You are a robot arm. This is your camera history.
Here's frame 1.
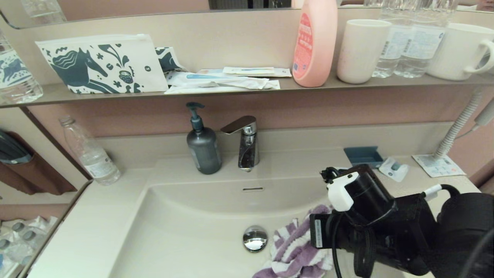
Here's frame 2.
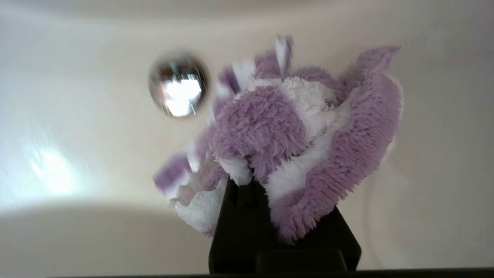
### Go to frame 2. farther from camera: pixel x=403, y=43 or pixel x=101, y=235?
pixel x=101, y=235

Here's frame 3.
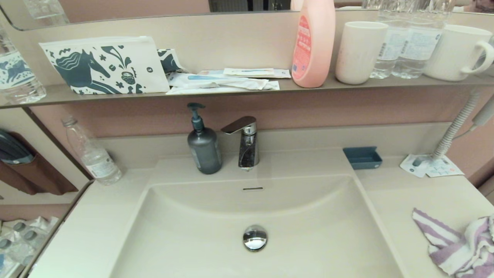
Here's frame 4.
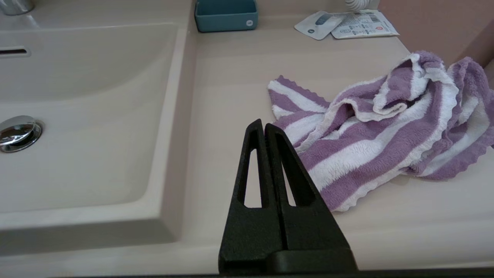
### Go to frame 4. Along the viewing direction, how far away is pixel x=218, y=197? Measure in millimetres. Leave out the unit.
273

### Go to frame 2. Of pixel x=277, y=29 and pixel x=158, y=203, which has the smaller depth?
pixel x=277, y=29

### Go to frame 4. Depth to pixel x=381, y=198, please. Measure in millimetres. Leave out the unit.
258

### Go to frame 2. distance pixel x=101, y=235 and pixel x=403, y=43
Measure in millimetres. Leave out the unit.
384

